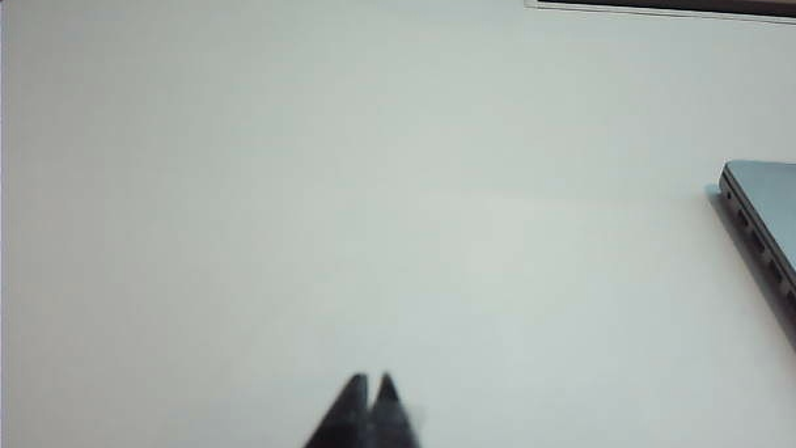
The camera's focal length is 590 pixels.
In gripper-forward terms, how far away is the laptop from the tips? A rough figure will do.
212 mm ahead.
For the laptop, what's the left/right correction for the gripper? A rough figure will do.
From here, 199 mm to the right.
